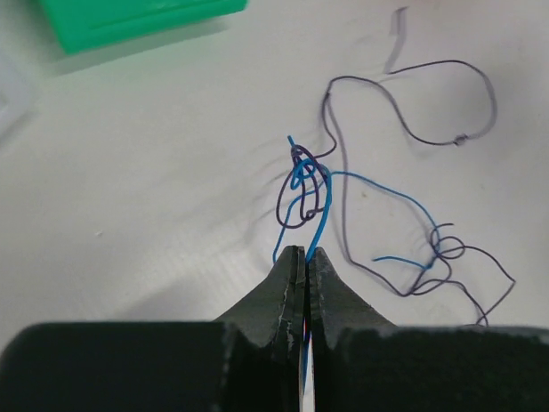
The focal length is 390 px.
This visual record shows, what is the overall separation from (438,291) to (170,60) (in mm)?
265

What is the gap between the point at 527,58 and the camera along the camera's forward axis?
43.7cm

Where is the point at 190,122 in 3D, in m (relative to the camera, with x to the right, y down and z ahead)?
(-0.054, -0.055, 0.261)

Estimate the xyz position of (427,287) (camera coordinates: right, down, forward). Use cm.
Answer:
(12.4, 6.6, 30.0)

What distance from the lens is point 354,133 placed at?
0.31m

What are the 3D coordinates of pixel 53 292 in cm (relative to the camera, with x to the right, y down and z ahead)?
(-11.4, 4.5, 21.1)

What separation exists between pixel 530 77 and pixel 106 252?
0.48m

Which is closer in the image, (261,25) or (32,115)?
(32,115)

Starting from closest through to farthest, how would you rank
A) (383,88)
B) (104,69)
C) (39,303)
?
(39,303)
(104,69)
(383,88)

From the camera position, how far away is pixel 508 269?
1.116ft

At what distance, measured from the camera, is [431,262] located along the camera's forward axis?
308 mm

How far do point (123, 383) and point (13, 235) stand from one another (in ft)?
0.71

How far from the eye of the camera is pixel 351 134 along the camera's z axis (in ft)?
1.01

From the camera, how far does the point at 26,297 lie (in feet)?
0.68

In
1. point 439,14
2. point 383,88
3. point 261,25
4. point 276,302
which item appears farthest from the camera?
point 439,14

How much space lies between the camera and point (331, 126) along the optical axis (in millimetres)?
303

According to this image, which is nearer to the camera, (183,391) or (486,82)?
(183,391)

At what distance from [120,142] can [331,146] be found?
148 mm

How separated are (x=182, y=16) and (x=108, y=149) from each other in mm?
93

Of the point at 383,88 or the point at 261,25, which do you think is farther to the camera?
the point at 383,88

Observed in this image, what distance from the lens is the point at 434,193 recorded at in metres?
0.33

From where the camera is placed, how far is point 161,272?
0.23 m
